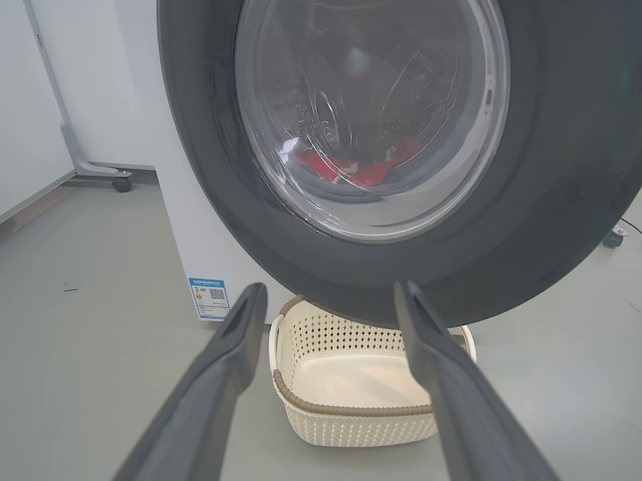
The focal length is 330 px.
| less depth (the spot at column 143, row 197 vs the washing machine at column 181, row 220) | The washing machine at column 181, row 220. |
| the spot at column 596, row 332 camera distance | 61.9cm. |
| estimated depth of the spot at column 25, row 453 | 40.9cm. |
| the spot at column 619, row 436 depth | 46.8cm. |
